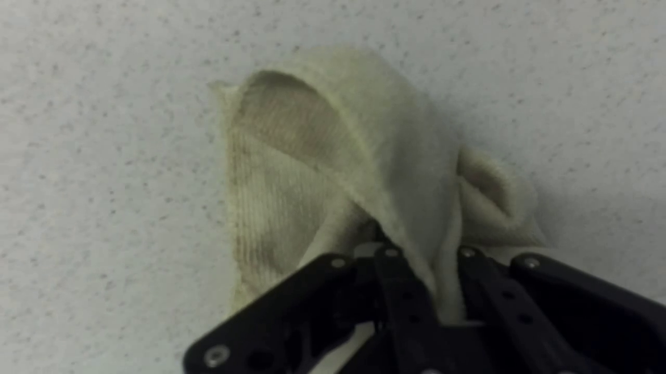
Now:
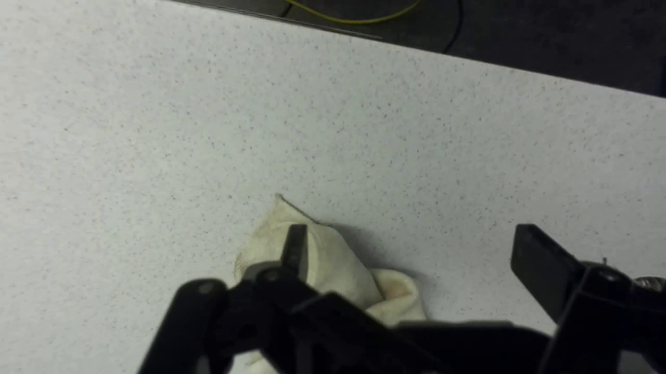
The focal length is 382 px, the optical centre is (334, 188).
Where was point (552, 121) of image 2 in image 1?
out of view
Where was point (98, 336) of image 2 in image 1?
out of view
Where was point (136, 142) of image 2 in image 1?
out of view
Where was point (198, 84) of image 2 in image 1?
out of view
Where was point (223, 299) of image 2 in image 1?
on the gripper
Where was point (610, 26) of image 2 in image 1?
out of view
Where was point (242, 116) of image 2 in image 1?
out of view
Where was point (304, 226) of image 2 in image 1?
on the gripper
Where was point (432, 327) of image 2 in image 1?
on the gripper
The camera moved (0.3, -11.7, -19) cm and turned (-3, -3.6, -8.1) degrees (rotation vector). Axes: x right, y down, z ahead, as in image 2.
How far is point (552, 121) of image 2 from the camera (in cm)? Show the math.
In image 1: out of view, so can't triangulate
Depth ≈ 30.5 cm
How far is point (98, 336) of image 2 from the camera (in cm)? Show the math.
In image 1: out of view, so can't triangulate
Depth ≈ 38.2 cm
